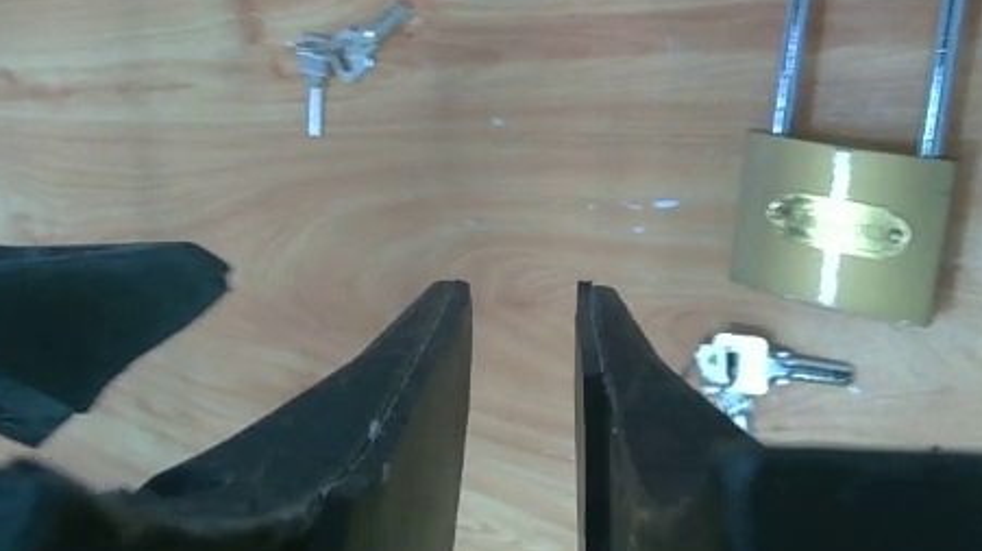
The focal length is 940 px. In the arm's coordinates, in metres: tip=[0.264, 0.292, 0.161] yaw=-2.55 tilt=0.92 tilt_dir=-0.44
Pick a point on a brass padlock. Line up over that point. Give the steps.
Brass padlock: at (843, 210)
Where the gripper would land: (798, 205)
Error right in the image ~ 0.012 m
Error up in the image ~ -0.001 m
Image right, in the arm's axes = (cos(yaw), sin(yaw)) = (cos(-2.55), sin(-2.55)) = (-0.830, -0.558)
Image up, in the arm's axes = (-sin(yaw), cos(yaw)) = (0.558, -0.830)
Move = error right * image right + error up * image up = 0.012 * (-0.830, -0.558) + (-0.001) * (0.558, -0.830) = (-0.011, -0.006) m
Target = tip + move = (0.264, 0.292) + (-0.011, -0.006) = (0.253, 0.286) m
Distance to move = sqrt((-0.011)**2 + (-0.006)**2) = 0.013 m
Lined up already (within 0.02 m)? 0.013 < 0.02, so yes
